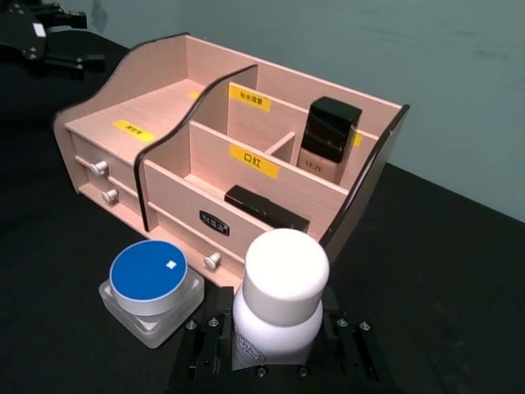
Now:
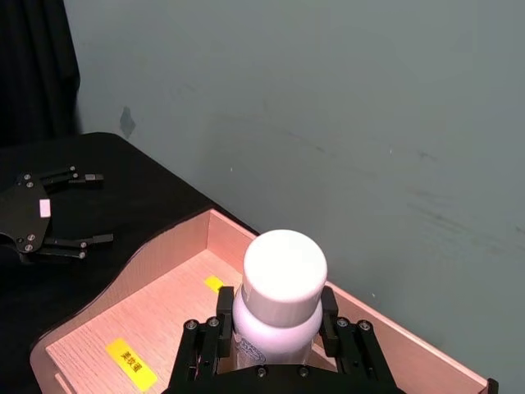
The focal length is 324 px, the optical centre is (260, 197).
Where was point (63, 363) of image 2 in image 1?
[80, 130]
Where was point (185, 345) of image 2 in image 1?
on the gripper
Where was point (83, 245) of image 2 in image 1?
[79, 60]
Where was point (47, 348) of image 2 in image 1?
[66, 124]
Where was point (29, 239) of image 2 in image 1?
[32, 50]
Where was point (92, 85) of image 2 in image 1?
out of view
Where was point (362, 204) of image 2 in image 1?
[322, 40]
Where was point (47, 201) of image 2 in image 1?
[40, 25]
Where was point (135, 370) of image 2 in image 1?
[138, 133]
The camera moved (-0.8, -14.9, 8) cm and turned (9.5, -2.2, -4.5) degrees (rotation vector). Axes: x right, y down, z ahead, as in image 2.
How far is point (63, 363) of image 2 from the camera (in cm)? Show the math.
Match in image 1: (80, 130)
Lens distortion: small
With the camera's turn undone = (80, 130) rotated by (-9.5, 2.2, 4.5) degrees = (103, 173)
Parallax in y = 173 − 363 = -190 px
Pixels from centre = 173 − 197 = -24 px
Depth = (focal length × move down − pixels from centre × move ahead) ÷ parallax = (324 × (-14.9) − (-24) × 8) ÷ (-190) = (-4827.6 − (-192)) ÷ (-190) = -4635.6 ÷ (-190) = 24.4 cm
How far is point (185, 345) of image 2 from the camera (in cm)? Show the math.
Match in image 1: it moves with the camera, so can't triangulate
Depth ≈ 12.8 cm
